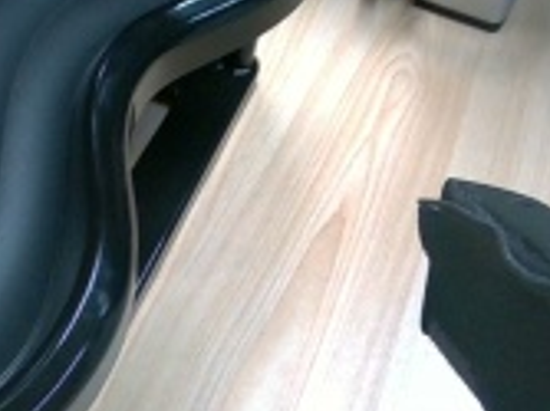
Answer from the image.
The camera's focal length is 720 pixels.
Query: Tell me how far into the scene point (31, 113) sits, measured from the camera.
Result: Point (31, 113) lies at roughly 7.5 in from the camera.
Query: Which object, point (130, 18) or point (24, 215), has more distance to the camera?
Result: Comparing point (24, 215) and point (130, 18), the more distant object is point (130, 18).
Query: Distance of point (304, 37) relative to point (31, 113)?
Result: The segment joining point (31, 113) and point (304, 37) has a length of 9.2 in.
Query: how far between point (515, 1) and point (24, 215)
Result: The actual distance between point (515, 1) and point (24, 215) is close to 14.3 in.
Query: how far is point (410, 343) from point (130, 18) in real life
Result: The segment joining point (130, 18) and point (410, 343) has a length of 6.6 in.
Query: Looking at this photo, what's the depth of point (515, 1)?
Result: In camera coordinates, point (515, 1) has a depth of 17.9 in.
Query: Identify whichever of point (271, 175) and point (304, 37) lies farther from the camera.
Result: Comparing how far point (271, 175) and point (304, 37) are from the camera, the farther is point (304, 37).
